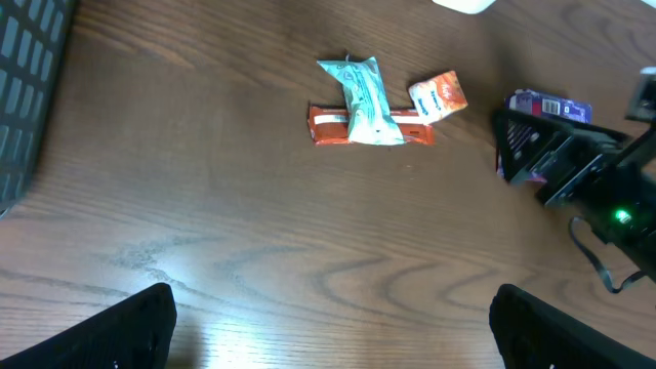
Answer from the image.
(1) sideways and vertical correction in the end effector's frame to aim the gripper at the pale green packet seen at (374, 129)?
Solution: Right: 0.050 metres, down: 0.037 metres
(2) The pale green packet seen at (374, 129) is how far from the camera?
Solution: Around 0.377 metres
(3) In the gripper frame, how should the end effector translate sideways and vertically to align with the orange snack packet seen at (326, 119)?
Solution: Left: 0.005 metres, down: 0.033 metres
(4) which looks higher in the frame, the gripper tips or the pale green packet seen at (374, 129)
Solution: The pale green packet seen at (374, 129)
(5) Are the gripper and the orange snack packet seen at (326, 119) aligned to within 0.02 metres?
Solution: No
